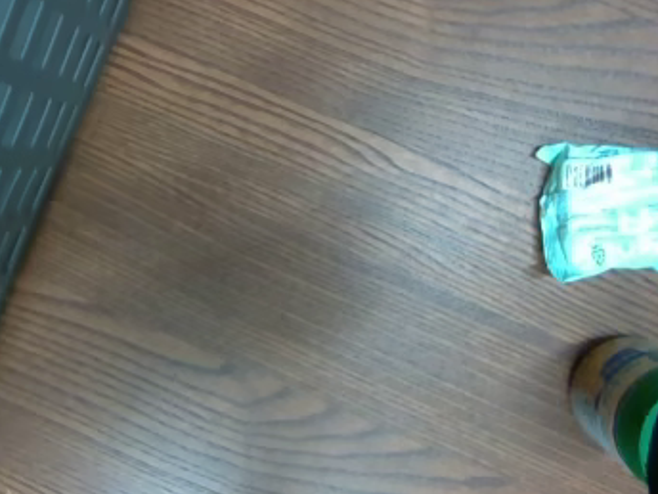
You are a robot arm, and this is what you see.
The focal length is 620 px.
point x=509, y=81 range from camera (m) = 0.373
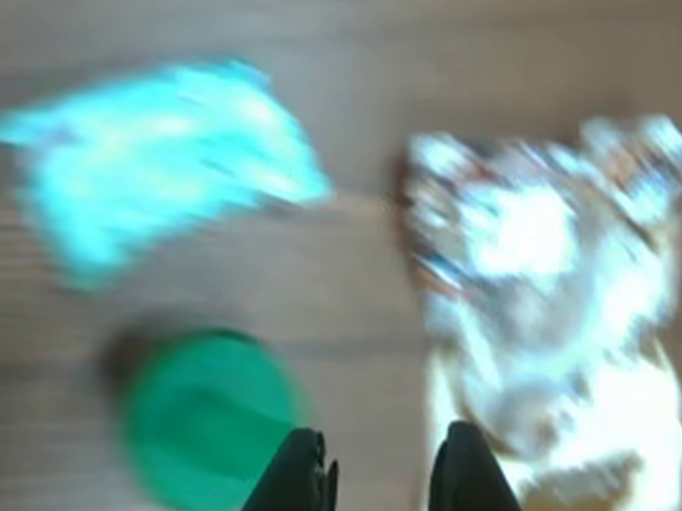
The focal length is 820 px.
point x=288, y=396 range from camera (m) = 0.307
